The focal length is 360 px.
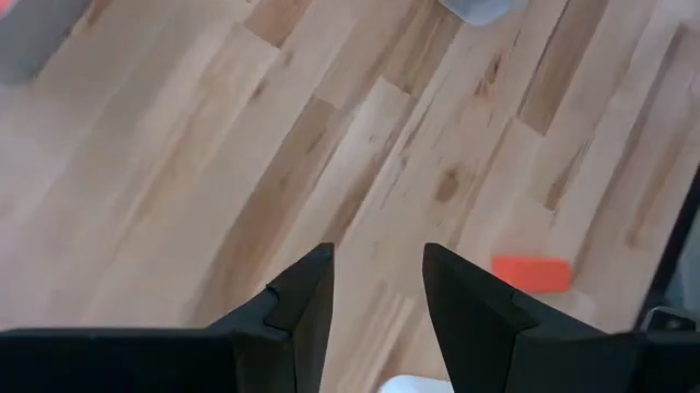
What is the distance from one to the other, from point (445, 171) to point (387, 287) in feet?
0.394

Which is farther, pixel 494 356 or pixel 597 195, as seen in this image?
pixel 597 195

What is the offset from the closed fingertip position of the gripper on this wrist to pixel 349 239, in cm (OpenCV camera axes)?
(-1.3, 1.6, 20.2)

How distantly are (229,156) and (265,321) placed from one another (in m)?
0.258

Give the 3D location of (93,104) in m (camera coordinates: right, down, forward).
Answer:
(-0.206, -0.076, 0.278)

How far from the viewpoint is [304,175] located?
0.307 meters

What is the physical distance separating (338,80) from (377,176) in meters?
0.094

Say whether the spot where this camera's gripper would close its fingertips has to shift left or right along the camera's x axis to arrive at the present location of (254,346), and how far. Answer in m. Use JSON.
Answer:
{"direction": "left", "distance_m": 0.021}

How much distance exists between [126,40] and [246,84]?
0.100 m

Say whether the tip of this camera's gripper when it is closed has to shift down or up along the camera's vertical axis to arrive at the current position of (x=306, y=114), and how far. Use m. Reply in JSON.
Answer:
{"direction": "up", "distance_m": 0.094}

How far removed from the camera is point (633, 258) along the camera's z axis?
1.213 ft

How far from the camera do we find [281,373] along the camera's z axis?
0.050 m

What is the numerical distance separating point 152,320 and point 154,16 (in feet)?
0.816

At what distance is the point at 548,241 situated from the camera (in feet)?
1.149

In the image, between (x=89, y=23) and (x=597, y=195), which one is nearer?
(x=89, y=23)

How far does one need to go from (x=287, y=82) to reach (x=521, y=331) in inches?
11.53

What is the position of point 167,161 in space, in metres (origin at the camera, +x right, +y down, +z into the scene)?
(-0.150, -0.032, 0.287)

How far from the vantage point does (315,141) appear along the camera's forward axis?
12.25 inches

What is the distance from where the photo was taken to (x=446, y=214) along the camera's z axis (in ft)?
1.085

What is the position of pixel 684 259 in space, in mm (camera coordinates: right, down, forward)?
(361, 65, 382)

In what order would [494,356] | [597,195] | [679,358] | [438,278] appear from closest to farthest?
[679,358], [494,356], [438,278], [597,195]

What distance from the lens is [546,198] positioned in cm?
35.3

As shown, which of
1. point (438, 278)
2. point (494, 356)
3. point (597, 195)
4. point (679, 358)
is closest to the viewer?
point (679, 358)

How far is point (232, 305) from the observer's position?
0.952 feet

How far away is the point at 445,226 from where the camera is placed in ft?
1.082

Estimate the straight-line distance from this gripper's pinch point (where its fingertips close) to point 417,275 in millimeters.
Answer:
223

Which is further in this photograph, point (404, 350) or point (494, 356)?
point (404, 350)
